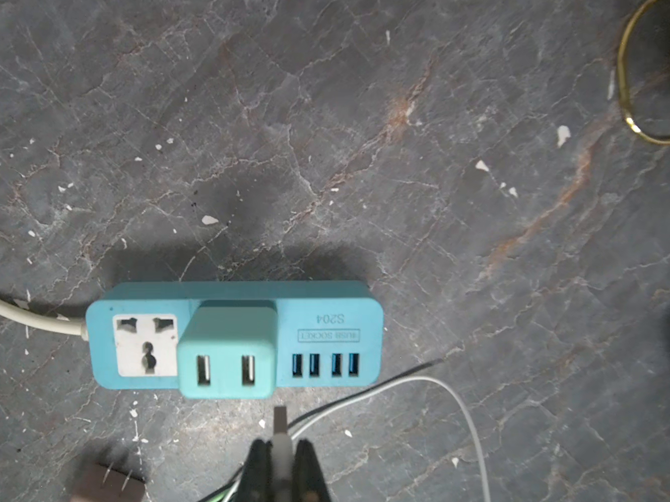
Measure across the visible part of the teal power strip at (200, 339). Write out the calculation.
True size ≈ 15.7 cm
Opposite edges: (89, 341), (382, 338)
Size in pixels = √((382 − 89)² + (341 − 338)²) = 293 px
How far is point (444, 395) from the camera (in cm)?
22.8
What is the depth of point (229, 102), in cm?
18.7
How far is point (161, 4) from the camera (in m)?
0.18
